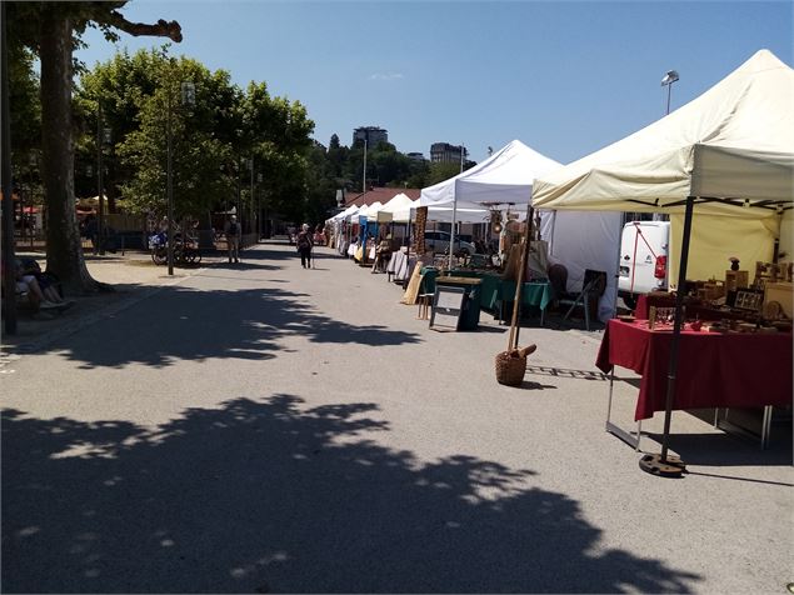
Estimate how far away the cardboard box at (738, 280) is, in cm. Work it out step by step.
Edges: (724, 280), (749, 280)
Physical size: about 28.7 cm
Apparent size = 749 - 724 = 25 px
Focal length: about 650 px
Distance = focal length * physical size / apparent size = 650 * 28.7 / 25 = 746.2 cm
